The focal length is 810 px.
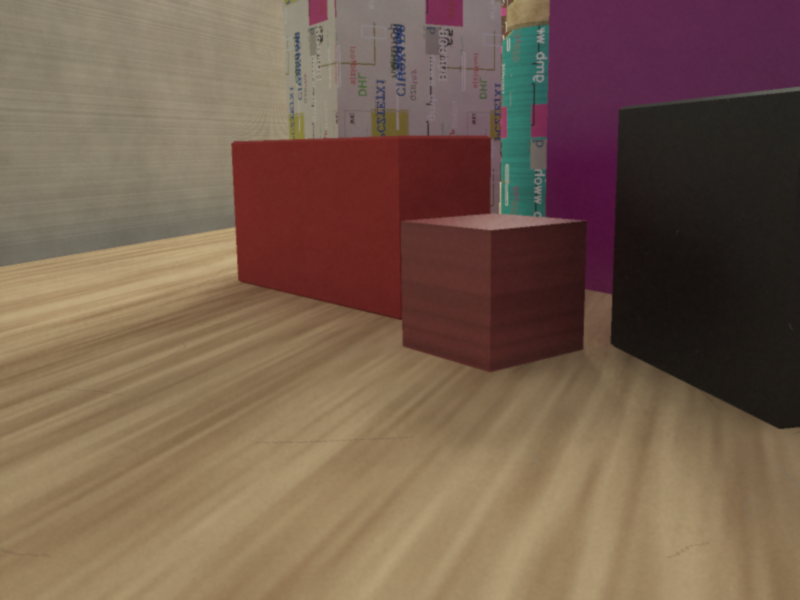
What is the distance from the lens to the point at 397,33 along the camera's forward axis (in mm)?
385

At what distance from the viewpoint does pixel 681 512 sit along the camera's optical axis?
12.7 cm

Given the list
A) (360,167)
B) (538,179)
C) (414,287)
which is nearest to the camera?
(414,287)

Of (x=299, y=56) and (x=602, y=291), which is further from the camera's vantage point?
(x=299, y=56)

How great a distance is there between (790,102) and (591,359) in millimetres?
87

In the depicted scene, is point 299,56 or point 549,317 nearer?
point 549,317

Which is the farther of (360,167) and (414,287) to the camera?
(360,167)

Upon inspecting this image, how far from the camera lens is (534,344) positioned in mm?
217

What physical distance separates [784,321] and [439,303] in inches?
3.52

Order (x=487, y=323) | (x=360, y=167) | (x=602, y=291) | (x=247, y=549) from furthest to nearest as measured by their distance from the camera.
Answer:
1. (x=602, y=291)
2. (x=360, y=167)
3. (x=487, y=323)
4. (x=247, y=549)

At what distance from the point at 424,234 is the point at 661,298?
6.4cm

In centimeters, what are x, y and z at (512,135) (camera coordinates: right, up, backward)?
(6.3, 9.3, -45.6)

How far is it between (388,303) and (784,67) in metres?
0.144

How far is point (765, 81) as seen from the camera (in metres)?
0.252

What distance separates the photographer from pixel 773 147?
0.160m

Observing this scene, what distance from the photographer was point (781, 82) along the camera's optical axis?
0.811ft

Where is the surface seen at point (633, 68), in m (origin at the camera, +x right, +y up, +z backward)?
(0.085, 0.084, -0.294)

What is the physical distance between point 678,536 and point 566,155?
23.0 centimetres

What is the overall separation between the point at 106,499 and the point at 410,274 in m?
0.115

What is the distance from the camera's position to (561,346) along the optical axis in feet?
0.734

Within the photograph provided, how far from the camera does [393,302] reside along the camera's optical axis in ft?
0.896

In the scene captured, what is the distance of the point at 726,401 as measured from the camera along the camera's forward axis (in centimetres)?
18.0

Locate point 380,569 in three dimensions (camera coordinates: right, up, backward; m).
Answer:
(-0.003, -0.037, -0.111)
